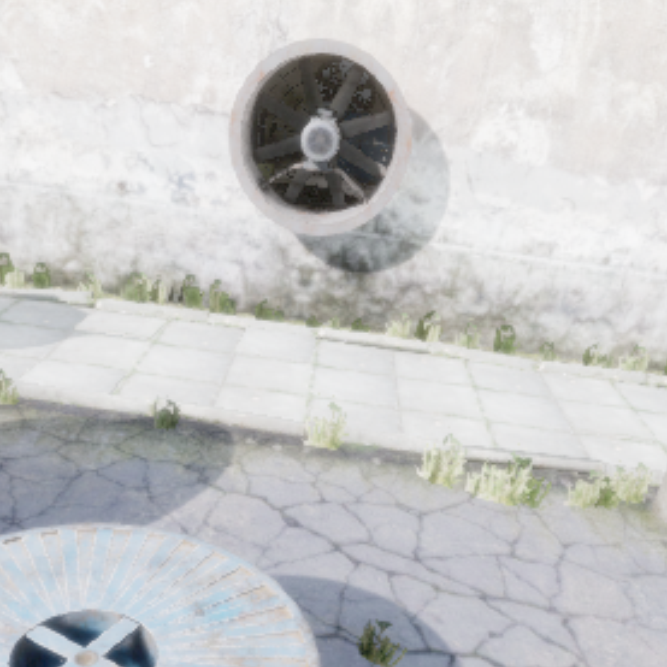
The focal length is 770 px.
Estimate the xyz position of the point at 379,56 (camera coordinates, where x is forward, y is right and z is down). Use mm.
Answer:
(10160, 550, -3302)

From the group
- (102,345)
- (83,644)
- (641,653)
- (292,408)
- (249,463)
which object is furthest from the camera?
(102,345)

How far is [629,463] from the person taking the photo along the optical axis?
8.08 metres

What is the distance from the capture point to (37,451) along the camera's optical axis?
21.7 ft

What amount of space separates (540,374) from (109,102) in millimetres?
6630

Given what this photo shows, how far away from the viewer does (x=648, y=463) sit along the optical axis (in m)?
8.14

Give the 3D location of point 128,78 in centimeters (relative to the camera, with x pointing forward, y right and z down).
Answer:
(1031, -260, -312)

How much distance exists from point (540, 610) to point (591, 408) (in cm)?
450

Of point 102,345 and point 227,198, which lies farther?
point 227,198

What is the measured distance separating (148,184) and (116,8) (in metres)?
2.05

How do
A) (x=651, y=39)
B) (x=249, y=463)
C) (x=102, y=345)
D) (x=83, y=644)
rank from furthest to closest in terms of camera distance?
(x=651, y=39) → (x=102, y=345) → (x=249, y=463) → (x=83, y=644)

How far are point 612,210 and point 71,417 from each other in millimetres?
7423

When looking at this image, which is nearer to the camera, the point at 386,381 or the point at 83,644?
the point at 83,644

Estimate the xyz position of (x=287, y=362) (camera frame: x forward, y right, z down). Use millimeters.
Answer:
(9539, -572, 416)

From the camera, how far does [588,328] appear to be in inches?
438

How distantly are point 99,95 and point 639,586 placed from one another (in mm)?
8600

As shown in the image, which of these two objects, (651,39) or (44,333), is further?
(651,39)

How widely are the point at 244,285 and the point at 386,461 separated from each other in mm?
4517

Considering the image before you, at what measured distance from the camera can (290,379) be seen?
9022mm

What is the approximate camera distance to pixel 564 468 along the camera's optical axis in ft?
25.1

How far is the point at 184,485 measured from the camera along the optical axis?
6.40 m

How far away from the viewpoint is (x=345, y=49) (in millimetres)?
9531

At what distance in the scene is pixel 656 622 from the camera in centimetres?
545
